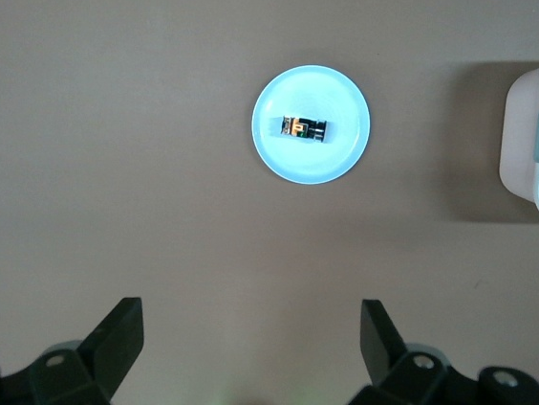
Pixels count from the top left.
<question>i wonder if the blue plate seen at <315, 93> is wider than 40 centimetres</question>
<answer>No.</answer>
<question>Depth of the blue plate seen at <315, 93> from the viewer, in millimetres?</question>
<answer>588</answer>
